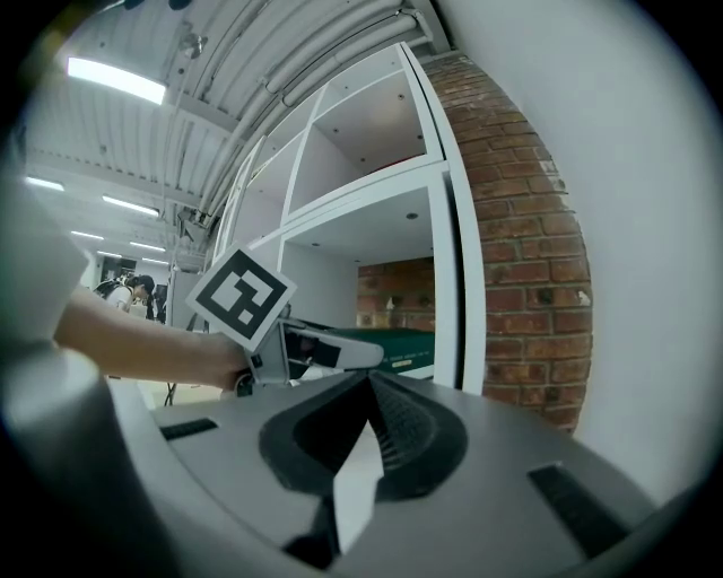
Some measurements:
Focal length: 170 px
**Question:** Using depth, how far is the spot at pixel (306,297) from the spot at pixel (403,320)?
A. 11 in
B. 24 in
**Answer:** A. 11 in

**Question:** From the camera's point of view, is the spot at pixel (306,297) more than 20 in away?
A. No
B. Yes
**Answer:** A. No

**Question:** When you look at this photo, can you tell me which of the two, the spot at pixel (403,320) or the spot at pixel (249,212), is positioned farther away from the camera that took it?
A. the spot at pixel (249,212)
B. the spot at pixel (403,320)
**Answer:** A. the spot at pixel (249,212)

